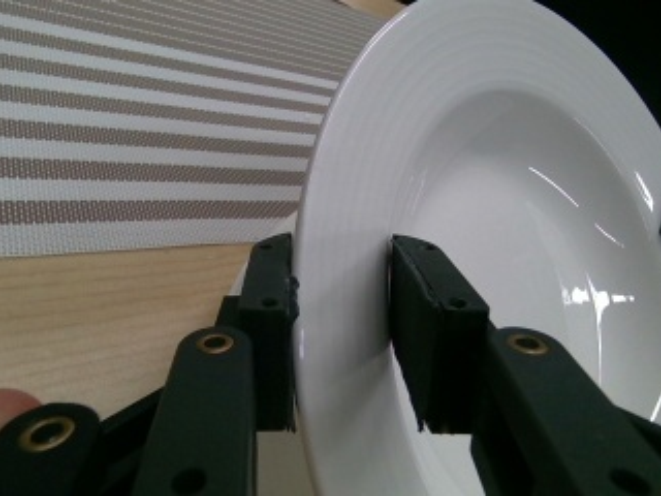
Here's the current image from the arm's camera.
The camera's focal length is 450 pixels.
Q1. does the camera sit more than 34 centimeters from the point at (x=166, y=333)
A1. No.

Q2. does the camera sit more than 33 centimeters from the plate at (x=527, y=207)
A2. No.

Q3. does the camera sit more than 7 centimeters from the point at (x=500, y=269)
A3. Yes.

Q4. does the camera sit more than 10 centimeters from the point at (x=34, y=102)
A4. Yes.

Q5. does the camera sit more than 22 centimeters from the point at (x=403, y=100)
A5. No.

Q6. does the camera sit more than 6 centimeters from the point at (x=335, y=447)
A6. Yes.

